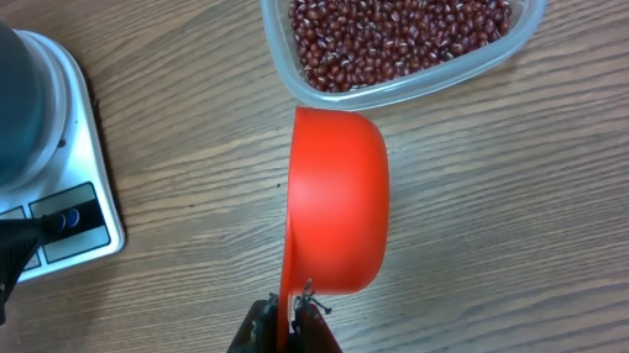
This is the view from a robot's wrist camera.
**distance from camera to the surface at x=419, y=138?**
30.1 centimeters

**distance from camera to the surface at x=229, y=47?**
33.3 centimeters

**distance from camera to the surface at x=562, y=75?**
28.7 centimeters

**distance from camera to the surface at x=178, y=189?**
33.3 centimeters

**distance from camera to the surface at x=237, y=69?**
33.0 centimeters

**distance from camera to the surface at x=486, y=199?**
29.1 centimeters

